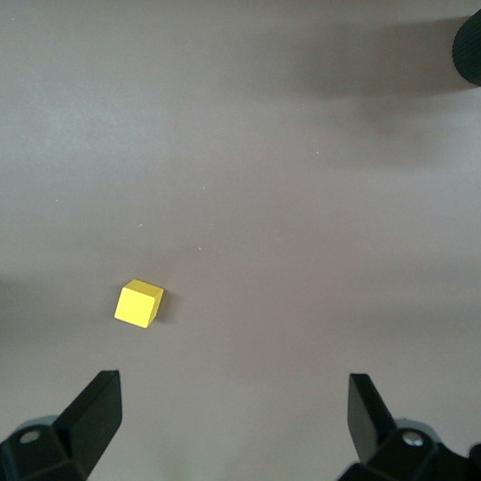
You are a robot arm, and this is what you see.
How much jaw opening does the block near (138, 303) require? ~5.7cm
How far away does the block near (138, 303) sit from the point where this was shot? ~55.4cm
